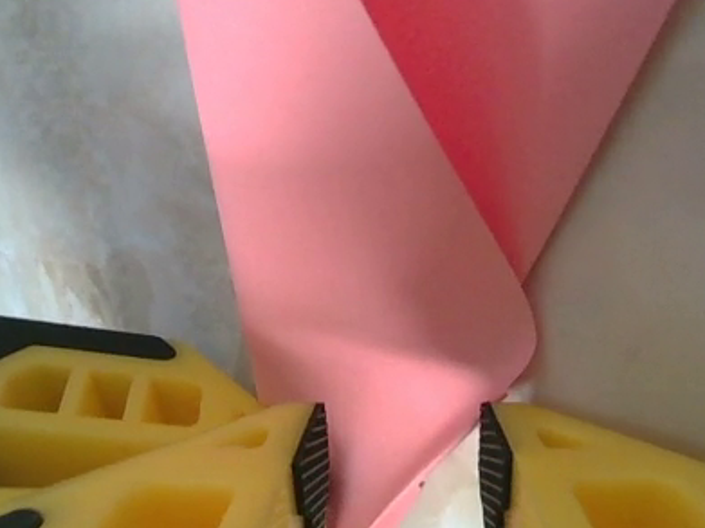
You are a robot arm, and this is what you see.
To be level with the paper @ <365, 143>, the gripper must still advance 2 cm.
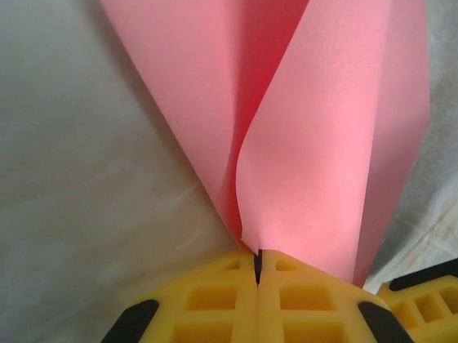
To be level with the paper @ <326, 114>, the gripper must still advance 2 cm.
